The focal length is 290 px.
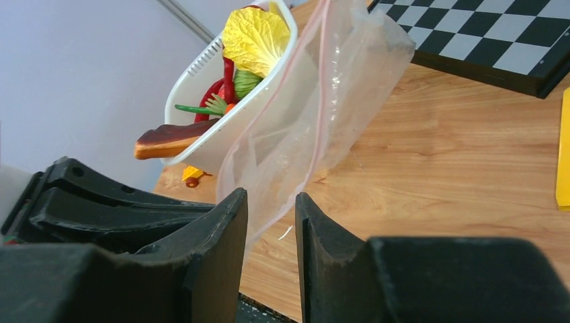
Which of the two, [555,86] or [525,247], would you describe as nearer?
[525,247]

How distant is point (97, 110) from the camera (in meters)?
0.799

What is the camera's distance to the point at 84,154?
77.6 centimetres

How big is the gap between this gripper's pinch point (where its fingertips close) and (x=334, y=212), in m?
0.292

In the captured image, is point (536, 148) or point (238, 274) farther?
point (536, 148)

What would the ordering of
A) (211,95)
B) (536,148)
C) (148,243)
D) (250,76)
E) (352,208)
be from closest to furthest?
(148,243)
(536,148)
(352,208)
(250,76)
(211,95)

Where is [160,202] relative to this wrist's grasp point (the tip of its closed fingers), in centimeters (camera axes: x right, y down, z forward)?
(-8.3, 1.3, 6.1)

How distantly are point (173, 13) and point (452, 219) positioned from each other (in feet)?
3.294

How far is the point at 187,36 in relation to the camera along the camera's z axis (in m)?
0.990

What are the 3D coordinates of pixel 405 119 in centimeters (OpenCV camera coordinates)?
(17.8, -5.8, 41.5)

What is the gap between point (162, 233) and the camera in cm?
19.8

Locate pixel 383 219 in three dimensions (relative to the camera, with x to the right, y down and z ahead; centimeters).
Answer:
(13.1, 7.7, 37.1)

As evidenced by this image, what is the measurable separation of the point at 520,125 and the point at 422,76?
15.1 cm

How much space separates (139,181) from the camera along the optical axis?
0.875 m

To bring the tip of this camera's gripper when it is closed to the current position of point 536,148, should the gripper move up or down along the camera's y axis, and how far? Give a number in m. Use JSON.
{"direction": "up", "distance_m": 0.030}

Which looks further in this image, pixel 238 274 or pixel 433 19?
pixel 433 19

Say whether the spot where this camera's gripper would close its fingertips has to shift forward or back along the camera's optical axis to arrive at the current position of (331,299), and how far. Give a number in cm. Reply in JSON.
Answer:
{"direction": "back", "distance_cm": 9.3}

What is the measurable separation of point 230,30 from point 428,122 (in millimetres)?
356

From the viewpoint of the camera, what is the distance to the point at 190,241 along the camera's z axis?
8.1cm

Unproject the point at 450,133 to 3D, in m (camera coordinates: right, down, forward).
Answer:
(0.213, -0.034, 0.364)

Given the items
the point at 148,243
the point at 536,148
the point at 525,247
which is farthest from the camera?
the point at 536,148

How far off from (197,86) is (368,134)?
16.84 inches

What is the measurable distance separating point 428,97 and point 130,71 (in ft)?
2.700

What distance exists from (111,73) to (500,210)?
37.05 inches

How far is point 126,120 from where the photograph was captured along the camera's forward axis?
0.853 meters

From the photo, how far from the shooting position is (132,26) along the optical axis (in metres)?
0.863

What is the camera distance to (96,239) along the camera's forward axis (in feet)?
0.570
